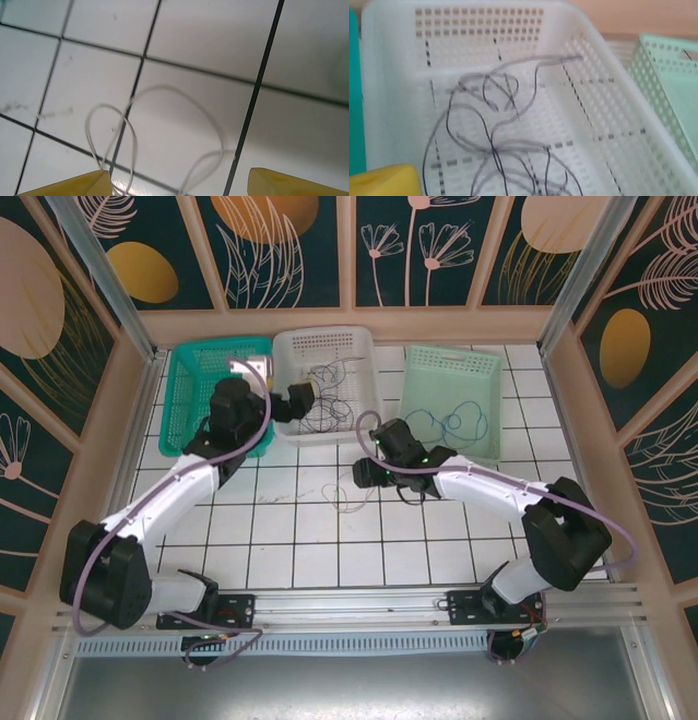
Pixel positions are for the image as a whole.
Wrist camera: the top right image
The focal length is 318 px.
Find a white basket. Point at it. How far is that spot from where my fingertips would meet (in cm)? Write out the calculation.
Where the fingertips would meet: at (575, 179), depth ≈ 9.4 cm
White basket: at (387, 14), depth ≈ 33.3 cm
Ahead = object depth − fingertip depth = 33.3 − 9.4 = 23.9 cm
Right of the fingertips ≈ -19.5 cm
Down from the fingertips ≈ -8.7 cm
Total distance = √(ahead² + right² + down²) = √(23.9² + (-19.5)² + (-8.7)²) = 32.0 cm
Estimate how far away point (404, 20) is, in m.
0.352
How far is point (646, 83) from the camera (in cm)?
47.2
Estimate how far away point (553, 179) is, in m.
0.362
